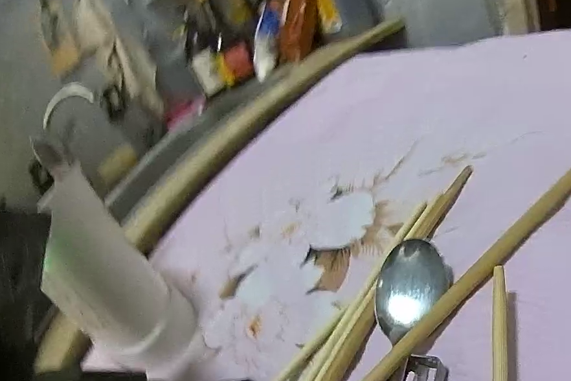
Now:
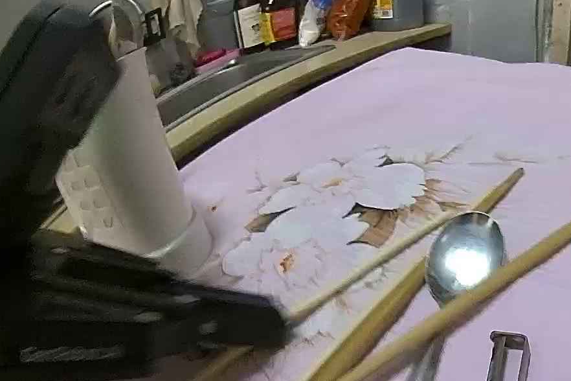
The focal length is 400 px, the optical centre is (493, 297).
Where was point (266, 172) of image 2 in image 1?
[232, 229]
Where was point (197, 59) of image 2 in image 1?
[166, 116]
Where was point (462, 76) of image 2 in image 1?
[408, 76]
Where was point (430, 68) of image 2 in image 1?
[375, 76]
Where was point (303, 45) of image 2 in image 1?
[261, 76]
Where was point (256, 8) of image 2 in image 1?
[208, 53]
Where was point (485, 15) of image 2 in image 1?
[432, 0]
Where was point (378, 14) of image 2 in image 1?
[327, 27]
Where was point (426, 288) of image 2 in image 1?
[378, 327]
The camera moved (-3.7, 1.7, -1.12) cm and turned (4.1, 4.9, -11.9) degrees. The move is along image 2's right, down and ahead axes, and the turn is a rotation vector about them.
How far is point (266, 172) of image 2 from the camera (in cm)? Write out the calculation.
In image 1: (232, 229)
Lens distortion: too large to triangulate
Estimated depth ≈ 25.2 cm
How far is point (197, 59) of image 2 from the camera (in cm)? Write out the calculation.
In image 1: (166, 116)
Lens distortion: too large to triangulate
Estimated depth ≈ 59.8 cm
